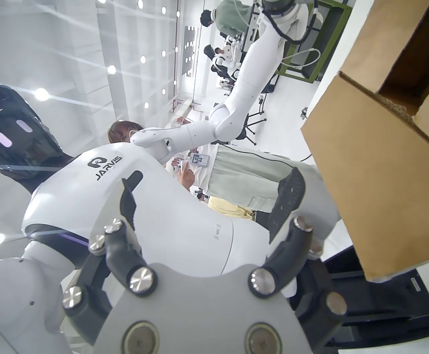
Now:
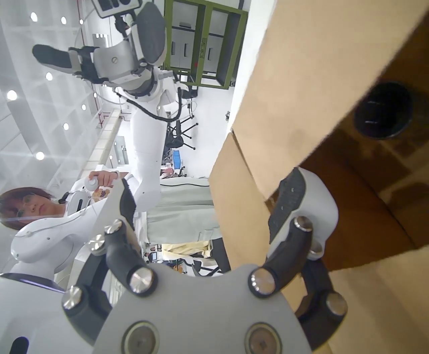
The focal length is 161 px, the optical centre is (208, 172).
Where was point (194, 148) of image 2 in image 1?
[255, 143]
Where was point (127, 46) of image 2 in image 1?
out of view
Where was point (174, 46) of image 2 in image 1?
hidden
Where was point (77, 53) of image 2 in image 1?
out of view
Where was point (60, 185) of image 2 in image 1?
hidden
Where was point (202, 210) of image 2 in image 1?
[260, 178]
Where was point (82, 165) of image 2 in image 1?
hidden
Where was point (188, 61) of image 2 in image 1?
hidden
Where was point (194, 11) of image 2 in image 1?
hidden
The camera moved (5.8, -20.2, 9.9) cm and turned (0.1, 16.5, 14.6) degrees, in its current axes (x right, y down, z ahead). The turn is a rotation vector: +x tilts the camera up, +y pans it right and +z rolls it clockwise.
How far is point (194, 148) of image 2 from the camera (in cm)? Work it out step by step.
In image 1: (255, 143)
Lens distortion: small
With the camera's turn undone = (255, 143) rotated by (-0.1, -16.5, -14.6) degrees = (199, 140)
Shift in y = 140 − 148 = -8 px, too small to triangulate
Depth by eye ≈ 341.1 cm
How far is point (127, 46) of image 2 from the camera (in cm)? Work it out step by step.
In image 1: out of view, so can't triangulate
Depth by eye ≈ 20.1 cm
